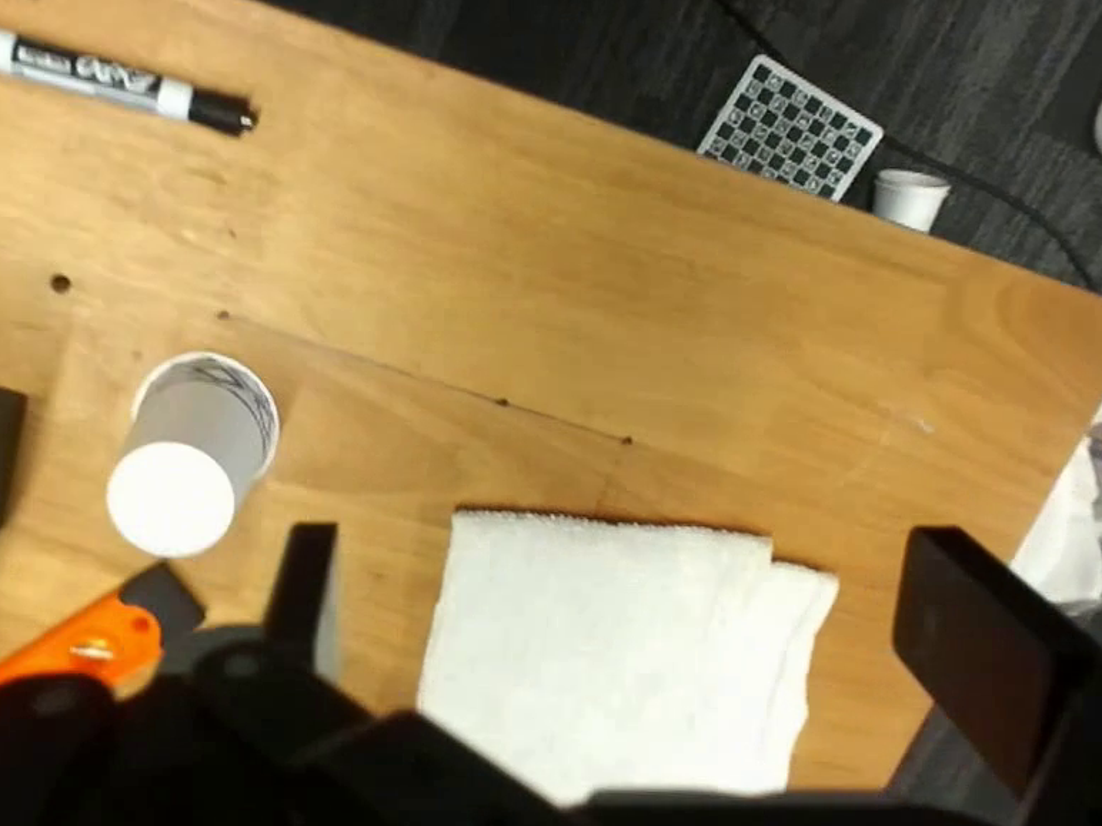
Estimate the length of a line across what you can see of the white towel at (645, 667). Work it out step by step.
Real size: about 20.8 cm
Edge pixels: (432, 632), (804, 694)
Size in pixels = sqrt((804 - 432)^2 + (694 - 632)^2) = 377 px
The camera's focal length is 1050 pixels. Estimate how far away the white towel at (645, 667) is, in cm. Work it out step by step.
Depth = focal length * real size / size in pixels = 1050 * 20.8 / 377 = 57.9 cm
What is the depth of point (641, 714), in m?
0.58
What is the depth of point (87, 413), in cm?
52.2
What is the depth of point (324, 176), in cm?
48.8
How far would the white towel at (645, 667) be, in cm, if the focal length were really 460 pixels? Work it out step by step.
Depth = focal length * real size / size in pixels = 460 * 20.8 / 377 = 25.4 cm
